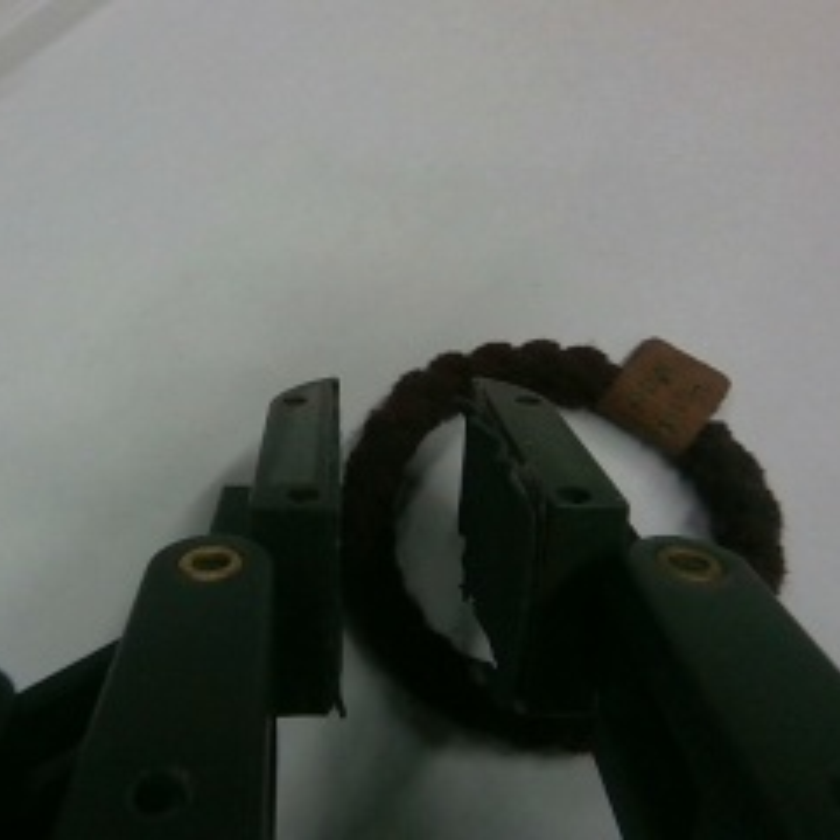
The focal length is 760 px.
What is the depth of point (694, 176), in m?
0.139
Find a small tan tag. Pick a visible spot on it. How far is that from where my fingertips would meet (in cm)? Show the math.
Where the fingertips would meet: at (397, 471), depth: about 11.4 cm
Small tan tag: at (663, 390), depth: about 11.3 cm
Forward = object depth - fingertip depth = 11.3 - 11.4 = -0.1 cm
Right of the fingertips: about 4.0 cm
Down from the fingertips: about -1.2 cm
Total distance = sqrt(forward^2 + right^2 + down^2) = sqrt((-0.1)^2 + 4.0^2 + (-1.2)^2) = 4.2 cm
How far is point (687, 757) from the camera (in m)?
0.054
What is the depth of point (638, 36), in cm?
15.5
